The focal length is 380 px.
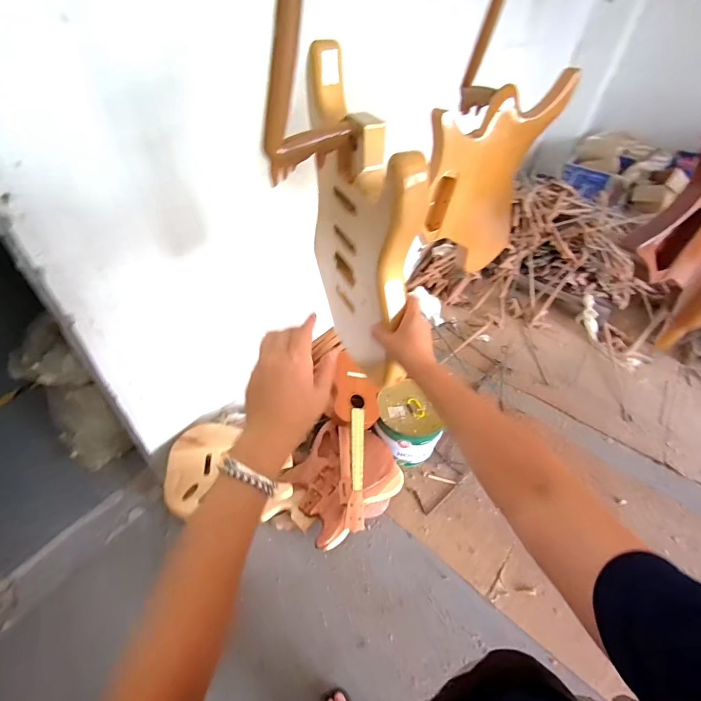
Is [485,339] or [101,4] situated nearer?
[101,4]

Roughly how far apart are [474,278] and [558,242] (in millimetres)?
544

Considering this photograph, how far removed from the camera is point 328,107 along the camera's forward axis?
0.543 meters

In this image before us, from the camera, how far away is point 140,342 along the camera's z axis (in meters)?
1.040

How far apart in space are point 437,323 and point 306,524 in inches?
53.43

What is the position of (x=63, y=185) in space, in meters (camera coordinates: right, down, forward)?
(-0.557, -0.321, 0.735)

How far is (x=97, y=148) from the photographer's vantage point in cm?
75.6

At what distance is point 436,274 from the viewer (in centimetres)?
243.5

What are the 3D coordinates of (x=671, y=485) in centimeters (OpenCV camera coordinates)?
(130.8, 55.0, 154.1)

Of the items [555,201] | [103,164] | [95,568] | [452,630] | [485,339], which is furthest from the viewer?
[555,201]

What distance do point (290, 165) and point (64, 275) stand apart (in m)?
0.627

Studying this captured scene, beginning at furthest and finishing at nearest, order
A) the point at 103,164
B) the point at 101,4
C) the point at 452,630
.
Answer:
the point at 452,630, the point at 103,164, the point at 101,4

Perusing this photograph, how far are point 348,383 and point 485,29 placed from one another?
1.078 metres

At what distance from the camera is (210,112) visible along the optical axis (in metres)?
0.845

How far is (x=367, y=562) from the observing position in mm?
1326

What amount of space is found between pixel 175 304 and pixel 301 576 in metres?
0.983

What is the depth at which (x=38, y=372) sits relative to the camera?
1.157 m

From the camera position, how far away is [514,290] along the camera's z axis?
239.1cm

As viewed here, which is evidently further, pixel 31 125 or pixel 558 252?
pixel 558 252

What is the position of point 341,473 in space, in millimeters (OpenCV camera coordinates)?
(-34, 465, 1426)

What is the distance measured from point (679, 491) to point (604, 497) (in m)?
0.299

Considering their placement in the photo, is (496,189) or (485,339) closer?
(496,189)

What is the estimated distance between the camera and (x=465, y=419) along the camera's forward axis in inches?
17.59
